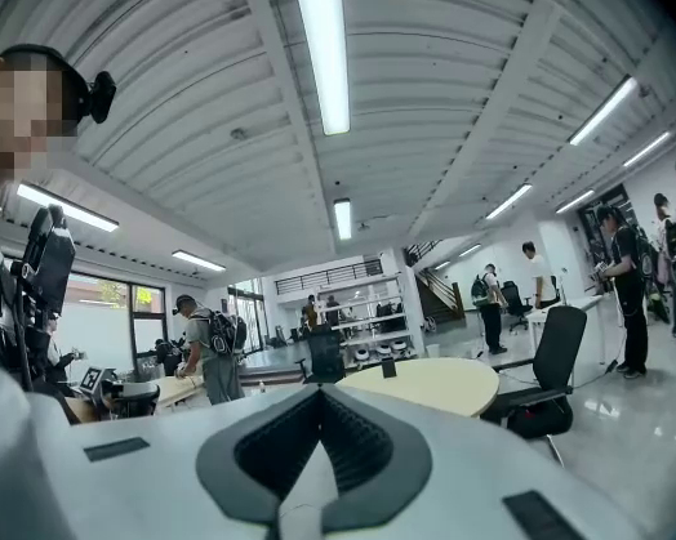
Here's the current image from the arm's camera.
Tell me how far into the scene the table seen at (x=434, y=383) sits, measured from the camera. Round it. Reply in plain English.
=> The image puts the table seen at (x=434, y=383) at a depth of 0.9 meters.
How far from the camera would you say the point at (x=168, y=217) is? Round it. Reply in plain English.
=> The camera is separated from the point at (x=168, y=217) by 1.9 meters.
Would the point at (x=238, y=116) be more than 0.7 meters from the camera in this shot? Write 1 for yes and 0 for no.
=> 1
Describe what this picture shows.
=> A wide-angle view of a bright indoor workspace where several people, some wearing backpacks, stand around tables and office chairs, with a dark gripper in the foreground.
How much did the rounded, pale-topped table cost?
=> I can't tell the table's price from the photo.
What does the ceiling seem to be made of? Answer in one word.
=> Metal
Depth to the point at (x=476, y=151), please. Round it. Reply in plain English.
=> The camera sees the point at (x=476, y=151) at a depth of 2.0 meters.
